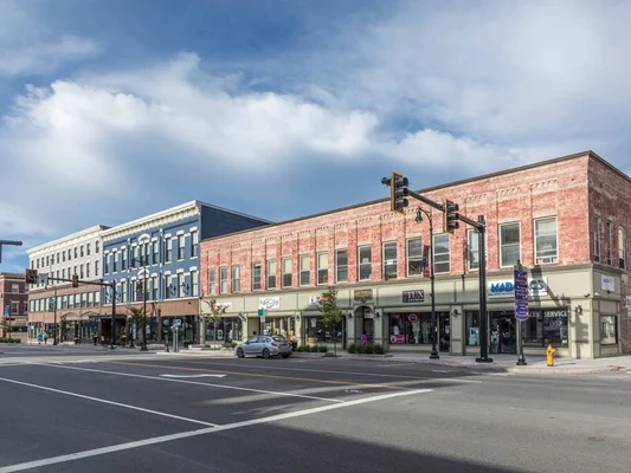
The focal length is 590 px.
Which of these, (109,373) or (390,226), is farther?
(390,226)

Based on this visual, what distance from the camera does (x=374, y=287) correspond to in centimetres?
3790

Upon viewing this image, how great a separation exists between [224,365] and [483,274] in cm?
1246

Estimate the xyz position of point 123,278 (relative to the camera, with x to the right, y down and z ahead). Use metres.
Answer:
(-21.22, 4.65, 65.07)

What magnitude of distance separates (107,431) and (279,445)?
3387 mm

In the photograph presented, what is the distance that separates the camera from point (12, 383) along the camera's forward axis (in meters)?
19.0

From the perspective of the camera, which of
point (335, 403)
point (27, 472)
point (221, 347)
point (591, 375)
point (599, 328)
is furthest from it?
point (221, 347)

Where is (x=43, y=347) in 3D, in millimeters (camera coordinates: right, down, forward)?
(-28926, 11763, 62545)

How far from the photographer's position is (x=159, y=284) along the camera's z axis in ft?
193

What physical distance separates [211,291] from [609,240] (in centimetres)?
3313

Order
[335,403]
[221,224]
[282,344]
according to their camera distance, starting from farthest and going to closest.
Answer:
[221,224] → [282,344] → [335,403]

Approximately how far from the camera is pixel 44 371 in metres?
24.0

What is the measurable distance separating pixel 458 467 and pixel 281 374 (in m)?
14.1

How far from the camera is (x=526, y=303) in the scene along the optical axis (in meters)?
25.3

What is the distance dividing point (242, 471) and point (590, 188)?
85.4 ft

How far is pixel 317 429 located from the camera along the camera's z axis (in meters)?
9.95

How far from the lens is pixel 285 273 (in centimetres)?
4515

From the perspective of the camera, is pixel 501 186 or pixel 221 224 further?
pixel 221 224

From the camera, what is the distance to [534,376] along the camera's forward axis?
20.7 m

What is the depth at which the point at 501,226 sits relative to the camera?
31.8 metres

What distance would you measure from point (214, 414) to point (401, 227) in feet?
87.1

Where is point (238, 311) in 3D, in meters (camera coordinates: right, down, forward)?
(-6.36, 6.22, 48.53)
